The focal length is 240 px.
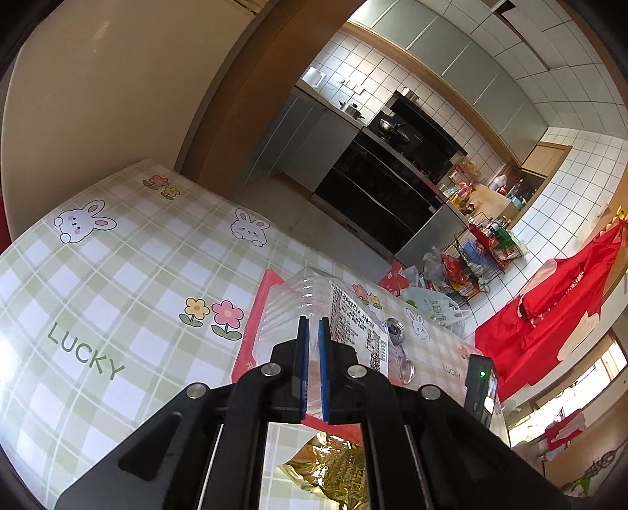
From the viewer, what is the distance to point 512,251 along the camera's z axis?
4.024 feet

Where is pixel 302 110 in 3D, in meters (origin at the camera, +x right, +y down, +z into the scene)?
(-0.060, -0.885, 1.220)

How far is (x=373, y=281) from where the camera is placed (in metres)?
1.73

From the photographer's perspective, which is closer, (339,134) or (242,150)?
(242,150)

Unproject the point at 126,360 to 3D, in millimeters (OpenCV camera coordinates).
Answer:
(-179, 96, 167)

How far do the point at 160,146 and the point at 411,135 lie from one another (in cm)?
221.6

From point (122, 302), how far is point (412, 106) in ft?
8.17

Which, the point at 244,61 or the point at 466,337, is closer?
the point at 244,61

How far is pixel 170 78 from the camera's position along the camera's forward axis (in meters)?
0.30

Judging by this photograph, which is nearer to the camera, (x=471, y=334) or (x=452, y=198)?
(x=471, y=334)

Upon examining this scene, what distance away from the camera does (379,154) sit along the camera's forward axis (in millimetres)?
1755

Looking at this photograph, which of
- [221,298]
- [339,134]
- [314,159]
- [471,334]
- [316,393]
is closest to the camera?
[316,393]

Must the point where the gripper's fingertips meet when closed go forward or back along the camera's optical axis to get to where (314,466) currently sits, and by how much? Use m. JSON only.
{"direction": "forward", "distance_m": 0.051}

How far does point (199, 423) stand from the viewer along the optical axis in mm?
53

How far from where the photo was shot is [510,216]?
141.9 cm

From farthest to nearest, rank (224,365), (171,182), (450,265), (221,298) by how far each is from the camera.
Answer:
(450,265)
(171,182)
(221,298)
(224,365)

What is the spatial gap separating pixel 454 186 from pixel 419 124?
709 millimetres

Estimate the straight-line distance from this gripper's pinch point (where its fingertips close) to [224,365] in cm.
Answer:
16.1

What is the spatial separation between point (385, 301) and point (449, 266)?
1.26m

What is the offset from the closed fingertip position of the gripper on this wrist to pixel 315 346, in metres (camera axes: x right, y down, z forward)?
(0.002, 0.017, 0.008)

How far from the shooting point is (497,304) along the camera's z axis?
1.22 meters

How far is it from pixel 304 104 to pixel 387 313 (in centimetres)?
124.1

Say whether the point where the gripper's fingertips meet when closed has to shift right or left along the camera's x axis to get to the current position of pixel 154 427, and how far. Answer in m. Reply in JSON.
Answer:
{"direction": "left", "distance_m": 0.046}

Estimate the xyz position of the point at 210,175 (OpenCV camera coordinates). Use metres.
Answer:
(-0.321, -0.270, 0.685)

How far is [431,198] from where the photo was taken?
1.81 meters

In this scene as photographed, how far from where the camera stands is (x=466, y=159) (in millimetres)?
1954

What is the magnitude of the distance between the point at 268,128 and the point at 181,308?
105.7 centimetres
